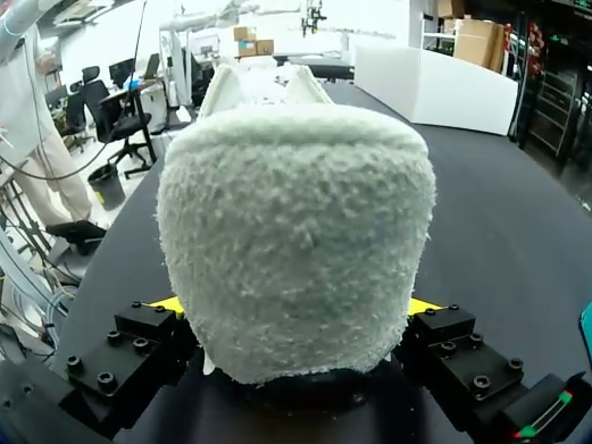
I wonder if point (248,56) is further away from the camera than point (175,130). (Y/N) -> Y
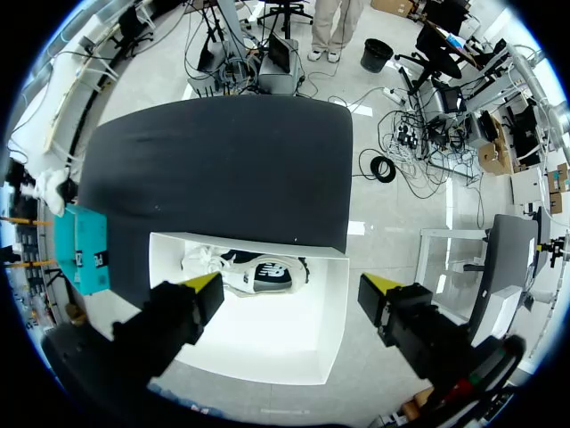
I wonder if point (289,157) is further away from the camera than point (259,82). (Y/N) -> N
